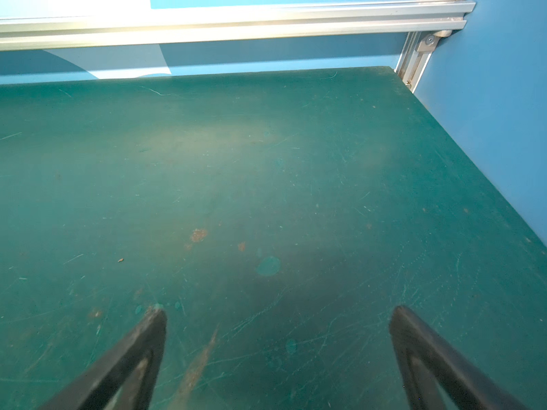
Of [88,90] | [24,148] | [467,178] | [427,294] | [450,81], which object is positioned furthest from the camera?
[88,90]

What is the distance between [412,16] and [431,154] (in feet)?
0.63

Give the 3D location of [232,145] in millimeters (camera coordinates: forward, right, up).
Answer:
(277, -50, 69)

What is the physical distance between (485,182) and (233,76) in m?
0.37

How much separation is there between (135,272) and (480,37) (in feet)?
1.49

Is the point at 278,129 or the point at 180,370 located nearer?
the point at 180,370

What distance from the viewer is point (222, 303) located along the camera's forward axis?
17.6 centimetres

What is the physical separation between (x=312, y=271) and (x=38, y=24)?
1.423 feet

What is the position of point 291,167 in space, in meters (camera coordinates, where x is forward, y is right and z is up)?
(0.257, 0.020, 0.041)

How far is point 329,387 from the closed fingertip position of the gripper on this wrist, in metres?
0.09

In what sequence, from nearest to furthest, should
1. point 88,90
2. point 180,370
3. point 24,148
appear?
point 180,370
point 24,148
point 88,90

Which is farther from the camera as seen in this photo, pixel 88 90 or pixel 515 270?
pixel 88 90

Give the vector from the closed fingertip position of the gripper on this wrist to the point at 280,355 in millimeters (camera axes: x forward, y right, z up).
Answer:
(60, 6, -48)

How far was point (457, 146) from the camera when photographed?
27.7cm

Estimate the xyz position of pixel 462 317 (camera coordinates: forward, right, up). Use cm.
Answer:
(17.1, 13.6, -7.6)

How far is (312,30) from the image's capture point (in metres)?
0.31

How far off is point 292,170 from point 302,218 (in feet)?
0.19

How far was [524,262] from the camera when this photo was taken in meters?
0.19

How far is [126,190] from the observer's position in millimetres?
236

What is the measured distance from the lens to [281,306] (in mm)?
175

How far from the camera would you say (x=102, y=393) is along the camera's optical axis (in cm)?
6.6

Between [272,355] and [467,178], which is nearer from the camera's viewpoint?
[272,355]

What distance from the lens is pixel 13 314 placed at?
0.560 feet

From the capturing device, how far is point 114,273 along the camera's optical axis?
18.8cm

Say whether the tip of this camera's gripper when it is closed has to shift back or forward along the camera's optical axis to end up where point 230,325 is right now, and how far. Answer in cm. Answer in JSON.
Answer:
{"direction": "forward", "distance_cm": 7.0}

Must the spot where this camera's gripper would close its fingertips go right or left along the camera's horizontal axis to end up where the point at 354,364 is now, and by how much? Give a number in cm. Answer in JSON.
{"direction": "right", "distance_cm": 5.4}

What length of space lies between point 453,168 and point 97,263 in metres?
0.36
